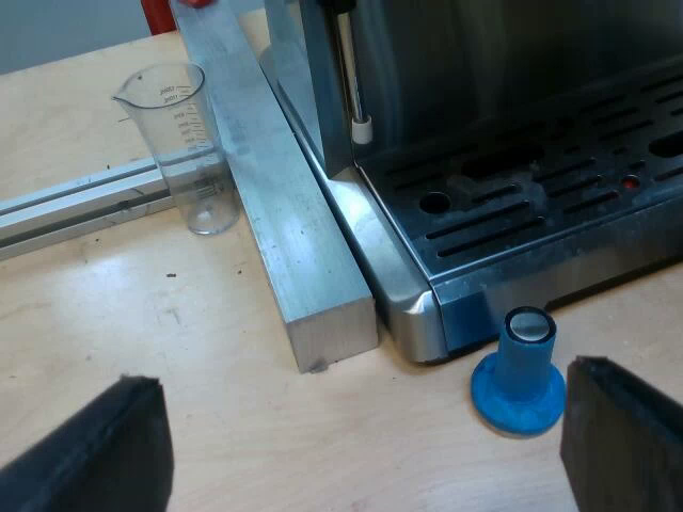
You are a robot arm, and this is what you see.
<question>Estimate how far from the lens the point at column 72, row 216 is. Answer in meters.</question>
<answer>0.478 meters.</answer>
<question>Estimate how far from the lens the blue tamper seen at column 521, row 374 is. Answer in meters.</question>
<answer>0.323 meters.</answer>
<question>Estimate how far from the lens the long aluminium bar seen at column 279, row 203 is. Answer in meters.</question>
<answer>0.415 meters.</answer>
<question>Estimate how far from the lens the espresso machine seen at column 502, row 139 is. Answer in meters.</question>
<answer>0.427 meters.</answer>
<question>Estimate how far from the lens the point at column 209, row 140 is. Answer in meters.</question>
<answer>0.429 meters.</answer>
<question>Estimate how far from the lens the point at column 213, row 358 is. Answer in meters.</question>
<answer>0.402 meters.</answer>
